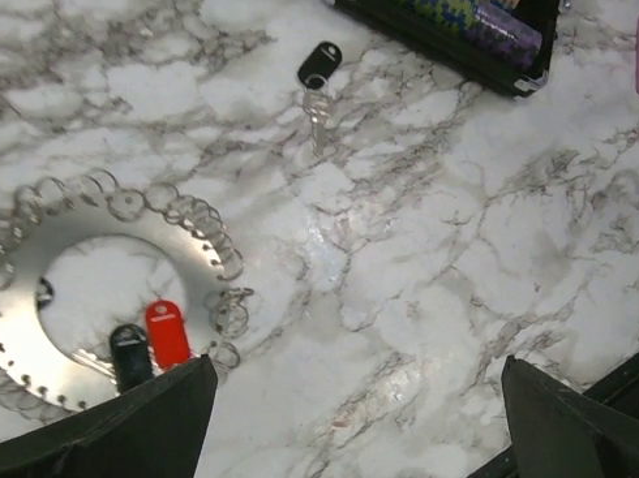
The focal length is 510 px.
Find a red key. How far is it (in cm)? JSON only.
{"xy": [164, 323], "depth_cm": 32.7}
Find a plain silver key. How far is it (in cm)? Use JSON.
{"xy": [316, 102], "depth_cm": 39.6}
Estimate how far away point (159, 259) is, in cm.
33.5
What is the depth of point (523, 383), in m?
0.132
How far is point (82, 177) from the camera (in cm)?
32.1
